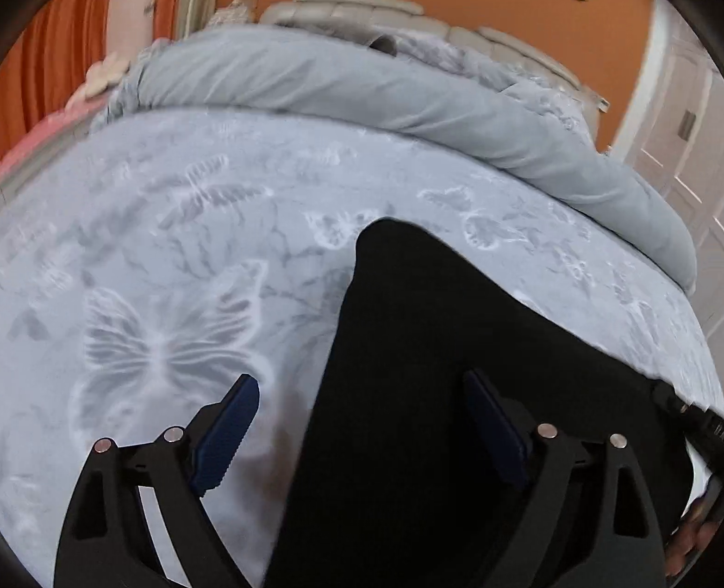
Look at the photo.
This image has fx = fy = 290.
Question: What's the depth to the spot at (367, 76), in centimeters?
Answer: 41.7 cm

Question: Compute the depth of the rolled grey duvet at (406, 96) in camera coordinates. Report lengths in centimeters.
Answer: 41.8 cm

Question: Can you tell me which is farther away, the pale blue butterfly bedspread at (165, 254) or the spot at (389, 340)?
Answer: the pale blue butterfly bedspread at (165, 254)

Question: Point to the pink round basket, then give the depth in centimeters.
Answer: no pink round basket in view

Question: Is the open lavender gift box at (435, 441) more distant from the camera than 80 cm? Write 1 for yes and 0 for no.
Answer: no open lavender gift box in view

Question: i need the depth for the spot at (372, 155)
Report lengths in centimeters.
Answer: 35.7 cm

